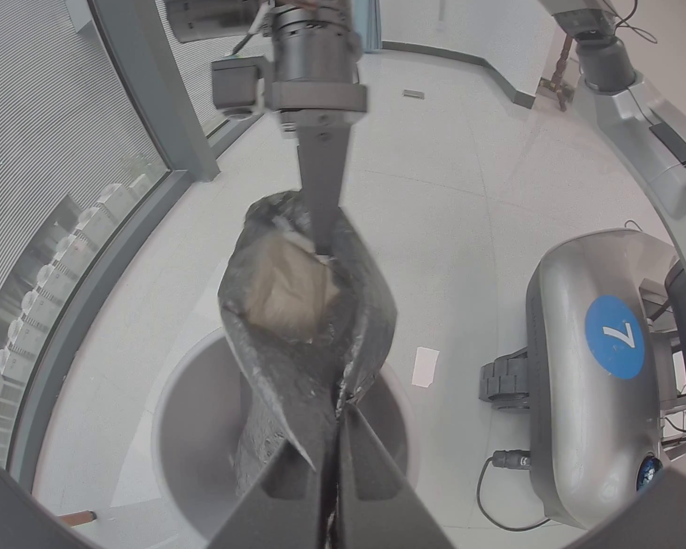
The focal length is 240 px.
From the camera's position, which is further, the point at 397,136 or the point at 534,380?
the point at 397,136

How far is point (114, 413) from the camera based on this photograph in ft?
1.10

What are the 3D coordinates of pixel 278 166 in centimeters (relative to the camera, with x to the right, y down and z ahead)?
(-20.8, -35.6, 74.6)

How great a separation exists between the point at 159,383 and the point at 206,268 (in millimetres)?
279

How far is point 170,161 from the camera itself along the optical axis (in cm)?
66.4

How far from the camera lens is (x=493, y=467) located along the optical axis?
311 millimetres

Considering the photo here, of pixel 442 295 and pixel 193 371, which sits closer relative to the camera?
pixel 193 371

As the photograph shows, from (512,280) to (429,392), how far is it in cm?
33.0

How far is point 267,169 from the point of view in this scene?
29.01 inches

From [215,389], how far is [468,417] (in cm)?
40.2

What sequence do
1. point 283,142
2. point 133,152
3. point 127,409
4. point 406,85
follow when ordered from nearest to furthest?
point 127,409, point 133,152, point 283,142, point 406,85

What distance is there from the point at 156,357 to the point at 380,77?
70.46 inches

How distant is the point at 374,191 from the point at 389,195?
1.75 inches

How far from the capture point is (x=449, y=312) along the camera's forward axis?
470 mm

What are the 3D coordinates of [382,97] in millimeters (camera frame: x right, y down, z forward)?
(211, -901, 1085)

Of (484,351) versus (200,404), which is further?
(484,351)

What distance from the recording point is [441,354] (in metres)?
0.42

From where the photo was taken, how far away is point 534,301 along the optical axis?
27.8cm

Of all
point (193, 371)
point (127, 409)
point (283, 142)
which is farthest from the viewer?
point (283, 142)

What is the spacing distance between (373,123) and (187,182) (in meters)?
0.74

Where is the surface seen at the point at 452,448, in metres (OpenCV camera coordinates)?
(0.187, 0.287, 0.336)

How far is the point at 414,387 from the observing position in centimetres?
39.6

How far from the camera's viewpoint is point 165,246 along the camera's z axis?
57.3 cm
